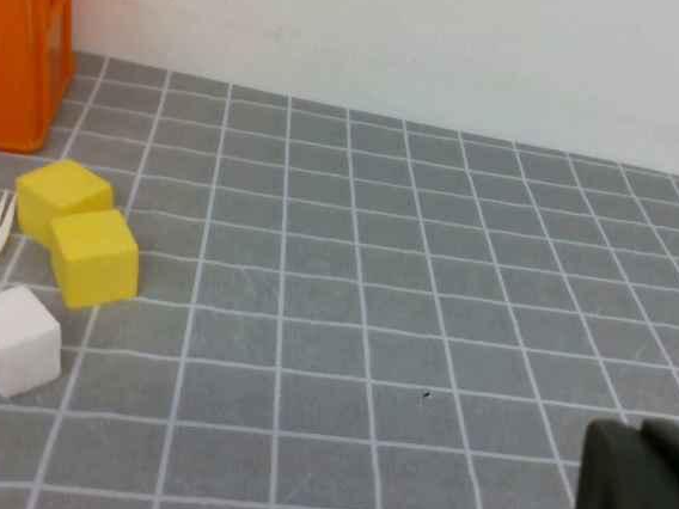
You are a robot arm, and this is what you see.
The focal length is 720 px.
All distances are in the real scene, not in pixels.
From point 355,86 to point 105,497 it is 399 millimetres.
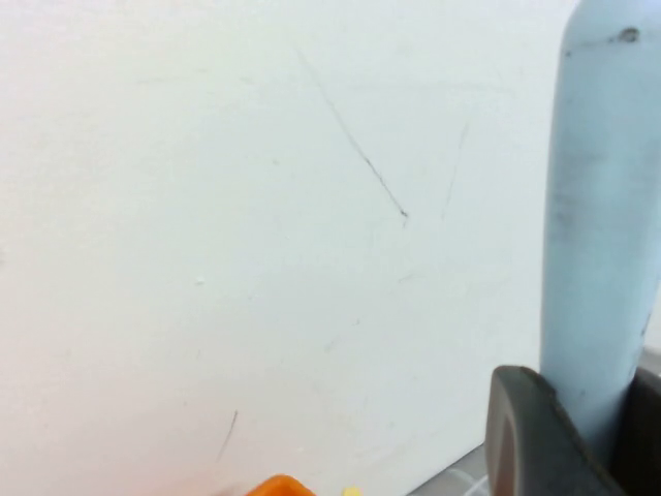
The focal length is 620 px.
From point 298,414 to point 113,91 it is 235 millimetres.
